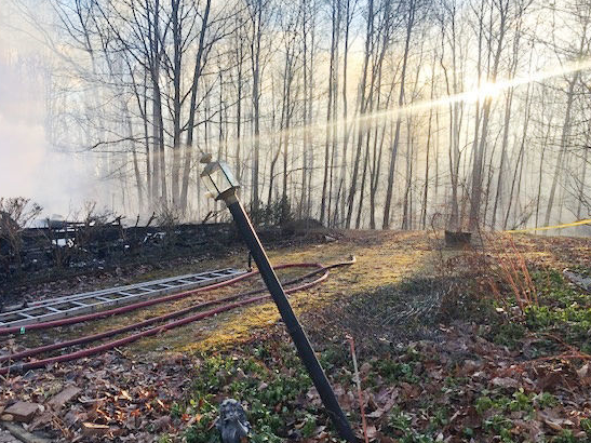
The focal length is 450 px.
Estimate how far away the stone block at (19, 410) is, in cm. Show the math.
Edge pixels: (4, 410), (36, 413)
Physical size ≈ 28.6 cm
Apparent size = √((36 - 4)² + (413 - 410)²) = 32 px
Distance = focal length · physical size / apparent size = 450 · 28.6 / 32 = 402.2 cm
